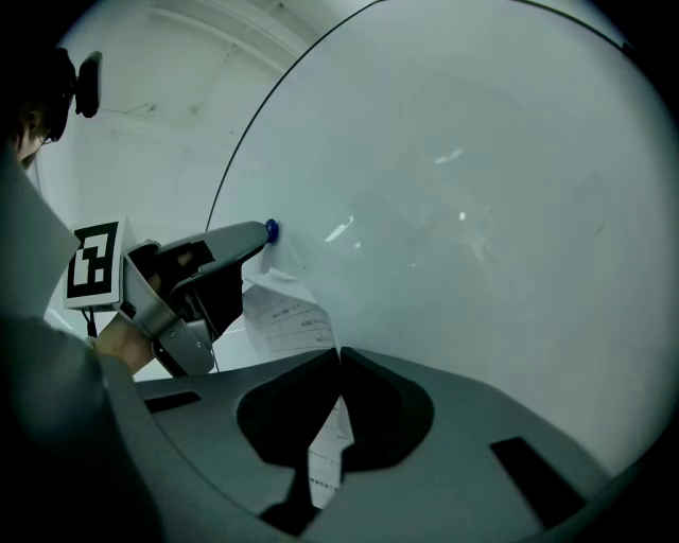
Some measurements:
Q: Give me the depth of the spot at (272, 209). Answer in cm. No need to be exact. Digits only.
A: 19
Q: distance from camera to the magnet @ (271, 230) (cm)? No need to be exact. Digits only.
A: 17
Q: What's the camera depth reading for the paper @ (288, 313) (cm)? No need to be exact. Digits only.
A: 15
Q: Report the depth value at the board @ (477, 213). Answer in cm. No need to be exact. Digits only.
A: 6
